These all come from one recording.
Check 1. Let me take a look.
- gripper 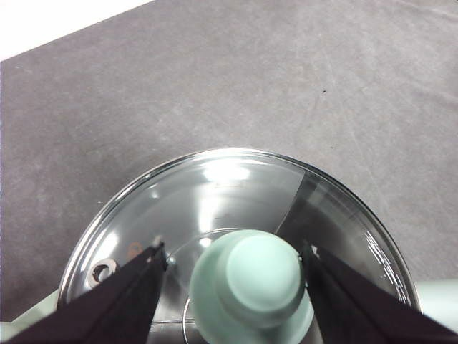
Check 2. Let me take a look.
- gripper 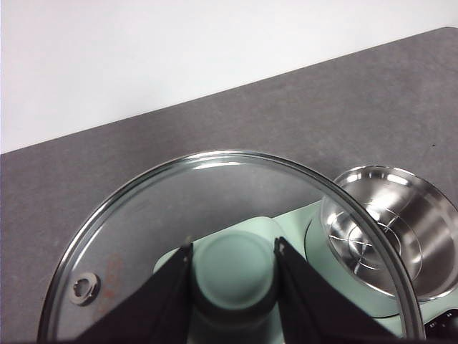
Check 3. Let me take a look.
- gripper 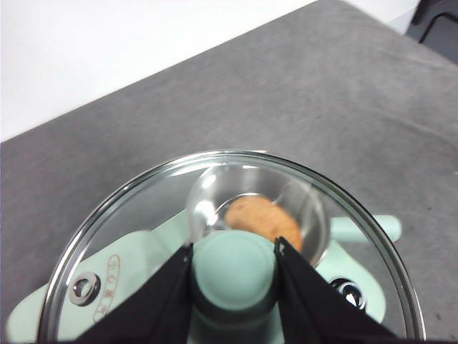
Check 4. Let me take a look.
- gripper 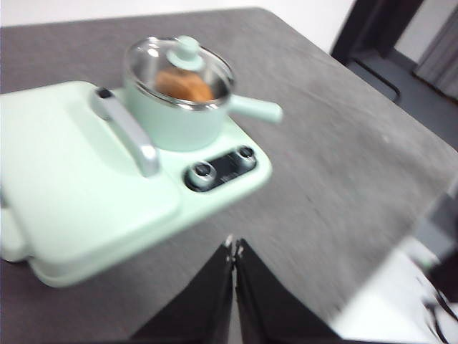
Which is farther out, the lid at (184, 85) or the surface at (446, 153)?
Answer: The surface at (446, 153) is farther.
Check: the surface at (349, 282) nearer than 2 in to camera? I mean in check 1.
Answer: nope
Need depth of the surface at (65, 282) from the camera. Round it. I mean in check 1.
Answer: 5 in or so.
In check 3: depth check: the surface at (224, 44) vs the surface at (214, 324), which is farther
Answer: The farther one is the surface at (224, 44).
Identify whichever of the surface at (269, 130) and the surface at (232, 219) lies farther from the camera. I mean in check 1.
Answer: The surface at (269, 130) is more distant.
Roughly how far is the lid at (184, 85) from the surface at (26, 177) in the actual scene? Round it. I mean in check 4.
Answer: My estimate is 9 in.
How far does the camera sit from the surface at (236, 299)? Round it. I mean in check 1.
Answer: Estimated at 4 in.
